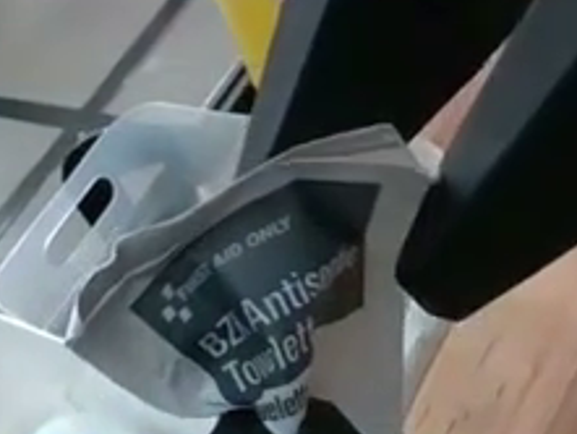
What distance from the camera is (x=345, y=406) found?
10.5cm

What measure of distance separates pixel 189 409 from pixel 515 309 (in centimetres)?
31.7

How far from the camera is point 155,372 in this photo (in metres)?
0.099

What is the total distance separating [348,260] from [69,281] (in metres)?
0.364

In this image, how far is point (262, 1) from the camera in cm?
43.5

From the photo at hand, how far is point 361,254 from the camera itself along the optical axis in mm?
101

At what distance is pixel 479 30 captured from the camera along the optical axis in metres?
0.148

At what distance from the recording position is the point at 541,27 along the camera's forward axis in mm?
95

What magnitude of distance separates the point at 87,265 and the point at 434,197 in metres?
0.378

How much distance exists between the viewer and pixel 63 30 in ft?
8.212

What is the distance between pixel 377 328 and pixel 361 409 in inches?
0.44

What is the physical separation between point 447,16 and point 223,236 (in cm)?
6.4

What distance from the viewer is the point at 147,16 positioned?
7.799ft

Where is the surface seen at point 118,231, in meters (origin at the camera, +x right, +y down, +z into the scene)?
(-0.095, 0.008, 0.464)

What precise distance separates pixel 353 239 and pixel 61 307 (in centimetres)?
36.1

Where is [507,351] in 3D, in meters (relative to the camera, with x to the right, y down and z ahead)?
(0.096, 0.060, 0.381)

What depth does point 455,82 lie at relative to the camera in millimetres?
145

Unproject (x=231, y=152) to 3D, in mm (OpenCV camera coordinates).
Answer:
(-33, -35, 478)
